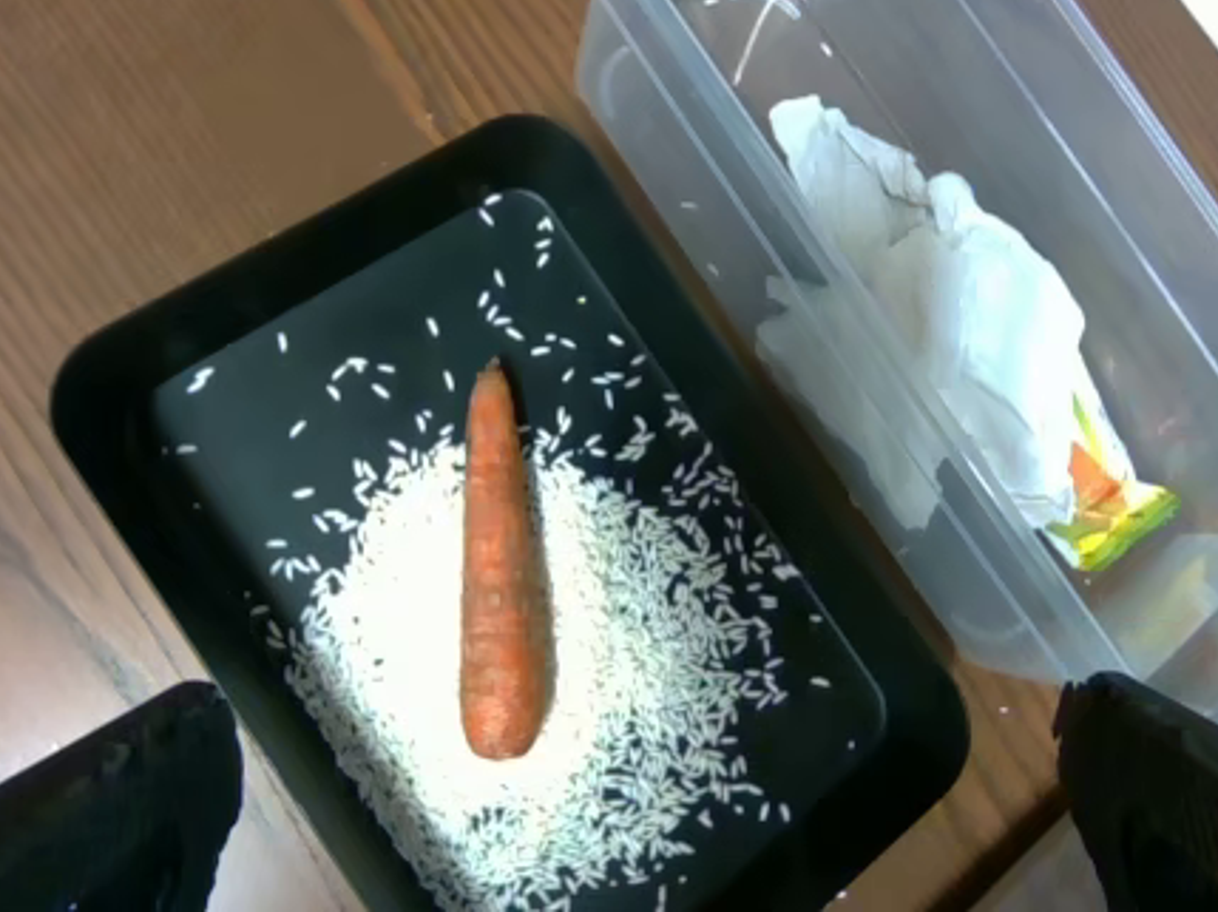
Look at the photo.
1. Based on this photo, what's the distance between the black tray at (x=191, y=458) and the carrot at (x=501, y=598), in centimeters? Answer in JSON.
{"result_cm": 11.4}
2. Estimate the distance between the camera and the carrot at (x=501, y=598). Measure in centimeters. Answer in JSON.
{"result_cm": 29.2}
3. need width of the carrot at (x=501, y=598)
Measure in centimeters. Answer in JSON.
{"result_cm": 2.4}
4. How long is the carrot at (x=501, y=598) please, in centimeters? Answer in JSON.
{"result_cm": 11.6}
